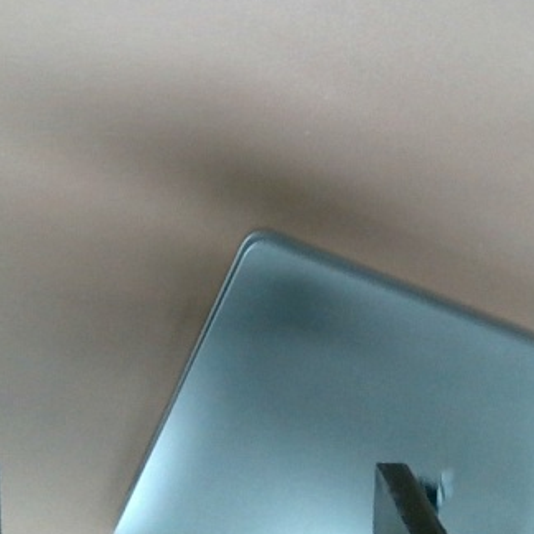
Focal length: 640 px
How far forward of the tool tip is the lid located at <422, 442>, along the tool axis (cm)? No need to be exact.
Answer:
The lid located at <422, 442> is 18cm ahead.
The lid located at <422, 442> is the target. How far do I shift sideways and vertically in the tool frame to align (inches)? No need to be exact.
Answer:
Go 5in to the right and 3in down.
